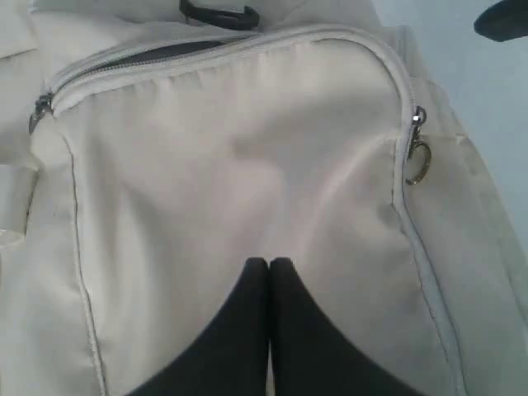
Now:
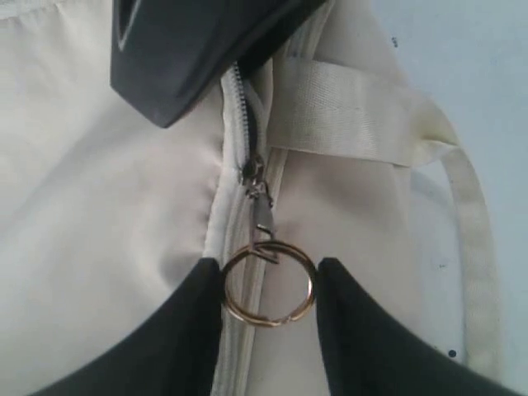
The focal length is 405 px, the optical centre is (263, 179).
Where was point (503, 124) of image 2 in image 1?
[470, 117]
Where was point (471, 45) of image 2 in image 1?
[433, 70]
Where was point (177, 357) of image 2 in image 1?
on the gripper
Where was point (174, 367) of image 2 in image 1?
on the gripper
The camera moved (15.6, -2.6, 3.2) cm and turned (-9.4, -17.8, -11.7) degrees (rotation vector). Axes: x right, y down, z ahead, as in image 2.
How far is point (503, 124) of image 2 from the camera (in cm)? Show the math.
In image 1: (470, 117)
Lens distortion: small
Without the rotation = (470, 117) rotated by (9.4, 17.8, 11.7) degrees = (699, 93)
Disparity in x = 699 - 503 = 196 px
Pixels from centre = 699 - 263 = 436 px
Depth = (focal length * move right - pixels from centre * move ahead) / disparity = (405 * 15.6 - 436 * 3.2) / 196 = (6318 - 1395.2) / 196 = 4922.8 / 196 = 25.1 cm
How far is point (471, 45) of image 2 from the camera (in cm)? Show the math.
In image 1: (433, 70)
Lens distortion: small
Without the rotation = (433, 70) rotated by (9.4, 17.8, 11.7) degrees = (662, 24)
Disparity in x = 662 - 471 = 191 px
Pixels from centre = 662 - 263 = 399 px
Depth = (focal length * move right - pixels from centre * move ahead) / disparity = (405 * 15.6 - 399 * 3.2) / 191 = (6318 - 1276.8) / 191 = 5041.2 / 191 = 26.4 cm
